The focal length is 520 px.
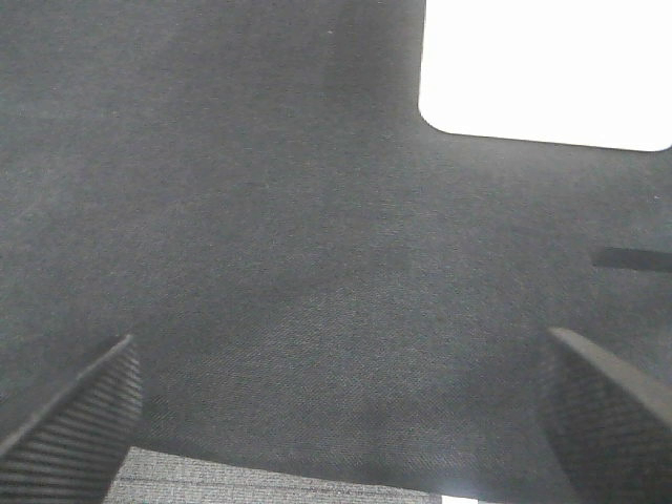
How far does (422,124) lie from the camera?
0.477 meters

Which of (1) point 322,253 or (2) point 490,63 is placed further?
(2) point 490,63

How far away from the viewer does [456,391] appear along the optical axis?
341 millimetres

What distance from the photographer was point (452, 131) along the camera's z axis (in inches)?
18.38

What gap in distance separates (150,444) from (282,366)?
0.091m

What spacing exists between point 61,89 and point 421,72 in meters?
0.341

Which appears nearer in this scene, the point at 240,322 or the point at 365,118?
the point at 240,322

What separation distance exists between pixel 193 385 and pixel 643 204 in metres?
0.369

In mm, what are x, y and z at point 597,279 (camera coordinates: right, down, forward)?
(191, 34, 387)

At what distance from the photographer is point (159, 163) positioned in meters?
0.448

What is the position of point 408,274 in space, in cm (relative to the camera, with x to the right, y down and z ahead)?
(5.4, 3.0, 38.9)

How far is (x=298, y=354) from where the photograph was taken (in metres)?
0.354

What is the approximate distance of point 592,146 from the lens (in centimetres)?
45.7

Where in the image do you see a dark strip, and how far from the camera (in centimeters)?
(630, 259), 39.7 centimeters

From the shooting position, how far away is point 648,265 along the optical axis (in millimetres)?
394

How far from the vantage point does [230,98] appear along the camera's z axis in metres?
0.495

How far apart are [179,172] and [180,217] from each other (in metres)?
0.048
